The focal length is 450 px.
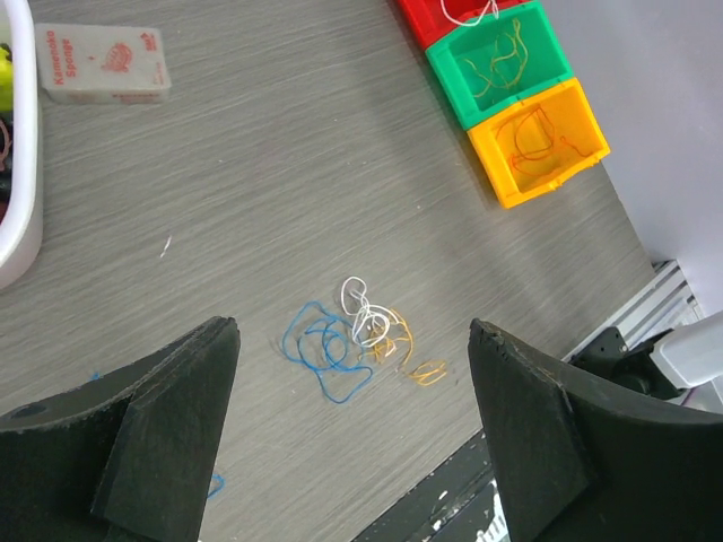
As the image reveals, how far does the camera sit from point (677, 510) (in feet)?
0.188

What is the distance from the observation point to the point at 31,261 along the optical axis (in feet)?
1.277

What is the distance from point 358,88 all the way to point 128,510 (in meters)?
0.572

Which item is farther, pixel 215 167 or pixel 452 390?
pixel 452 390

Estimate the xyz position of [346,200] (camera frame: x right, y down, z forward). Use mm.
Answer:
(-20, -89, 542)

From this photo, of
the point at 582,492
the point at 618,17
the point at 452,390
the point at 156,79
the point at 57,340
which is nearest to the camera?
the point at 582,492

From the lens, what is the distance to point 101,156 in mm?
442

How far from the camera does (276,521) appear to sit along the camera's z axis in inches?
17.90

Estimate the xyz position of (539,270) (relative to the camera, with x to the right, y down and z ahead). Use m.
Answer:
(0.259, -0.004, 0.650)

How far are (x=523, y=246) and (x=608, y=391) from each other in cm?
59.2

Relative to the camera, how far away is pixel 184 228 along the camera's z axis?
1.520ft

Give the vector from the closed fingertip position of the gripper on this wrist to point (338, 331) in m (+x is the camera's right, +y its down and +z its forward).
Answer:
(-0.025, 0.049, 0.364)

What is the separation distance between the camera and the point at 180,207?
1.524ft

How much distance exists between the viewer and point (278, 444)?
18.40 inches

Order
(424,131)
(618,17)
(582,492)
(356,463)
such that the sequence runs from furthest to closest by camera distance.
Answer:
(618,17) → (424,131) → (356,463) → (582,492)

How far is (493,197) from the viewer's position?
2.084ft

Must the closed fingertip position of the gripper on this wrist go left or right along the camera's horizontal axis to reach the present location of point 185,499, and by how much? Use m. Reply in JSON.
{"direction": "left", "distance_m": 0.038}

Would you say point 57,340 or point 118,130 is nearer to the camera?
point 57,340

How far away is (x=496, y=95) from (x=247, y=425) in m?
0.569

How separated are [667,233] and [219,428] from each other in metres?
0.862

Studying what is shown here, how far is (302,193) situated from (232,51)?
18.5 centimetres

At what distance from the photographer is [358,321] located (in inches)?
20.64

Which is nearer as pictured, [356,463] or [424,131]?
[356,463]

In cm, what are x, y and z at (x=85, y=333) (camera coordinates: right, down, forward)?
(-26.1, 5.7, 41.4)

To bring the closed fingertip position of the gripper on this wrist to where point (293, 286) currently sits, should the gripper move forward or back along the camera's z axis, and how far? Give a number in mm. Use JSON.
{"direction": "forward", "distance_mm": 350}

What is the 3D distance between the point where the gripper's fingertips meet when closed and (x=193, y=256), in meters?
0.360
